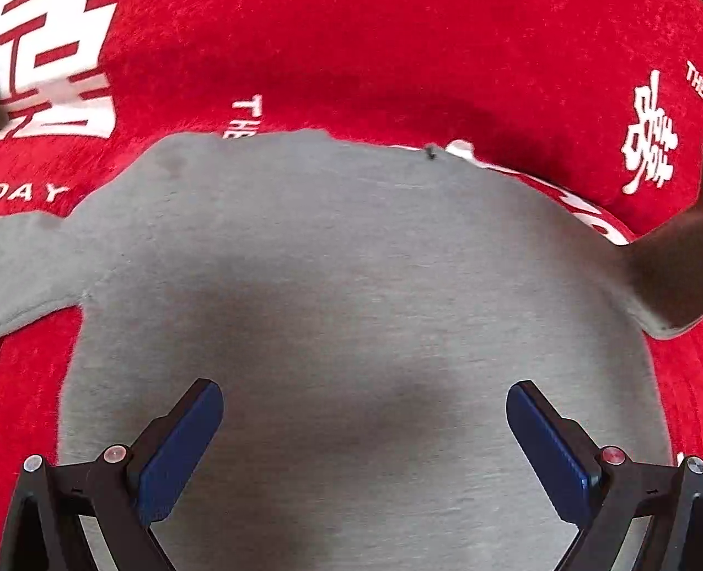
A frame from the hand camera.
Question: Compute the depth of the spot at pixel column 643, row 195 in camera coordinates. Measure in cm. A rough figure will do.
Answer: 39cm

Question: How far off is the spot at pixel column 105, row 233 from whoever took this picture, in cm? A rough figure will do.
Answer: 19cm

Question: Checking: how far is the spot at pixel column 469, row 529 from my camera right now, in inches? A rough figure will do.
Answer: 5in

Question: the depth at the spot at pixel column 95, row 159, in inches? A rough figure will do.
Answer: 11in

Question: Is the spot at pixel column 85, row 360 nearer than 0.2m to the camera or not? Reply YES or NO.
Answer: YES

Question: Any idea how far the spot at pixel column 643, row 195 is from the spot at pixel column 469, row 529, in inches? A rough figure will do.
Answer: 22in

